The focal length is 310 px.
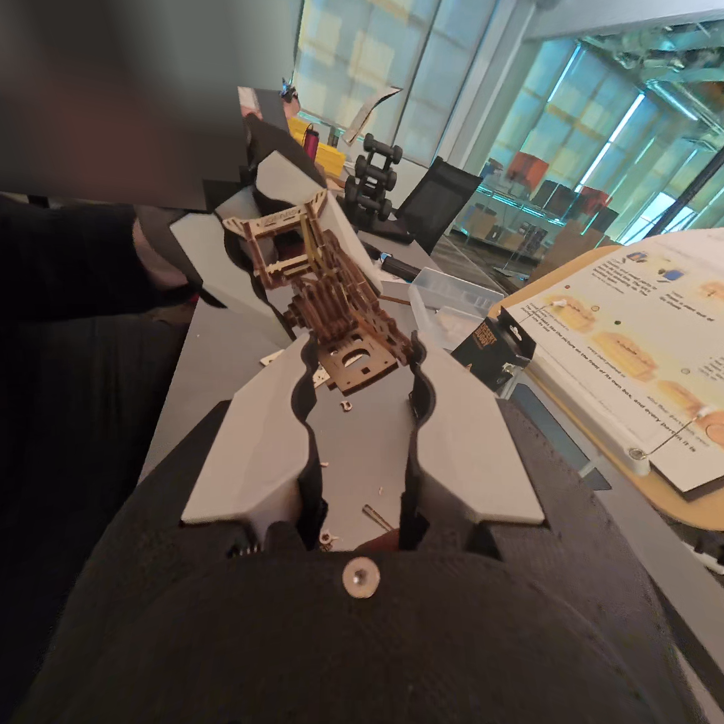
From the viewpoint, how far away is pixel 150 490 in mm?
67

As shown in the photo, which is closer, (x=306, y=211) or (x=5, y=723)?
(x=306, y=211)

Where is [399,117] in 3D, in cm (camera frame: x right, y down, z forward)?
(52.8, -348.8, 444.7)

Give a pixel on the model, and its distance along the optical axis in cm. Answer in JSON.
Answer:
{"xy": [327, 297], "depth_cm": 14.5}

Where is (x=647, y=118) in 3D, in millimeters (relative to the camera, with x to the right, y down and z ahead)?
(4040, -3435, 4373)

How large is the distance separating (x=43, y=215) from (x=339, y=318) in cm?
30.5

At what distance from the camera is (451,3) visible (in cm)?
380.1

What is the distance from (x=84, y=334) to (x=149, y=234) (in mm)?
316

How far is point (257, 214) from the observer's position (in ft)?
0.652

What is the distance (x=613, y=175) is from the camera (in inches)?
186.24

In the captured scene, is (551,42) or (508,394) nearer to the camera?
(508,394)

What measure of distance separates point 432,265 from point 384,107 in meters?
4.473

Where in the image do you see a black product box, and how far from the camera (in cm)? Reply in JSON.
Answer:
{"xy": [491, 349], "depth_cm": 40.3}

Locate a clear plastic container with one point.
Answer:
(447, 297)

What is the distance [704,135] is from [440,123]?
340.7 centimetres

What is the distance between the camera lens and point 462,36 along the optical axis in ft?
13.190

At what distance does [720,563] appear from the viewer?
1.454m

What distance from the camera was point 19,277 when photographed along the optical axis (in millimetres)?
265

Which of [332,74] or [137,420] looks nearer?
[137,420]

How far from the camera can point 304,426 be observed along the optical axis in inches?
3.26
